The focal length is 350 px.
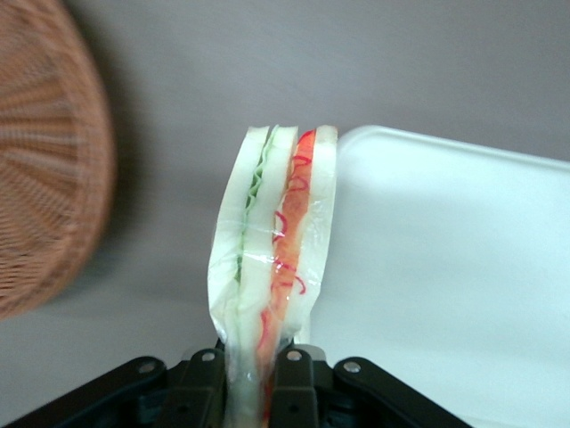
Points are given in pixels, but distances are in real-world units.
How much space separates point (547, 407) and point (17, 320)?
1.666ft

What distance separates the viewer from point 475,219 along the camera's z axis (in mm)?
281

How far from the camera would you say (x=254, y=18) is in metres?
0.253

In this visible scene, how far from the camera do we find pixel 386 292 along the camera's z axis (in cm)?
30.2

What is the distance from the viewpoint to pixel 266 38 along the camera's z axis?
25.6 centimetres

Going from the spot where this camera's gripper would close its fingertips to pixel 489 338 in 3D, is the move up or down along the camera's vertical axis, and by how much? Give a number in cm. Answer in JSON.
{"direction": "down", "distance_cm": 5.5}

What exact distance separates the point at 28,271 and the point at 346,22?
1.044ft

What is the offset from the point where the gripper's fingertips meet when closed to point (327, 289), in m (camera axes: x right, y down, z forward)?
(0.047, 0.010, 0.141)

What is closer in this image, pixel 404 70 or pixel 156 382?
pixel 156 382

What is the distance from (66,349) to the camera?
0.337 metres

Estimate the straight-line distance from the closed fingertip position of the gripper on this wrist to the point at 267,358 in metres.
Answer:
0.047

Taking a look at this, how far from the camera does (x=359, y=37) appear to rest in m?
0.252

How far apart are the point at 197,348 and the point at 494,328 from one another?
272mm

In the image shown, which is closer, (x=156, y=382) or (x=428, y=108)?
(x=156, y=382)

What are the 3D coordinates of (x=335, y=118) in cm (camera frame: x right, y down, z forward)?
(3.7, -7.8, 26.8)

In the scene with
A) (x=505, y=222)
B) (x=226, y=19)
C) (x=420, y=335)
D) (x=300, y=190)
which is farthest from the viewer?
(x=420, y=335)

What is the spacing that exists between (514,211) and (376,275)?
0.121 metres

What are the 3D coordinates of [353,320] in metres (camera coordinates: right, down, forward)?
(0.059, 0.092, 0.311)

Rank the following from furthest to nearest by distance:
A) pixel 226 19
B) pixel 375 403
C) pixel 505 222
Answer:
pixel 505 222 → pixel 226 19 → pixel 375 403

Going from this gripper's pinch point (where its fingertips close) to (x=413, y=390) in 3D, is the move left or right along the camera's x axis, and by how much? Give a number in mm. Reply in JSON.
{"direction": "right", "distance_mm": 48}

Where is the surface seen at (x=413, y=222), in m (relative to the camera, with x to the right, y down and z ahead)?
(0.104, 0.003, 0.284)

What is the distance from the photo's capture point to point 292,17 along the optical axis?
25.2 centimetres

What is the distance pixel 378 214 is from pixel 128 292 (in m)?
0.234

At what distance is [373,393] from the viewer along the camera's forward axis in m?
0.097

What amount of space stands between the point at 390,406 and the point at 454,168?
22.6cm

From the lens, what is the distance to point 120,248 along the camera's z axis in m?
0.304

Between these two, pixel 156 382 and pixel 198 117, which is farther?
pixel 198 117
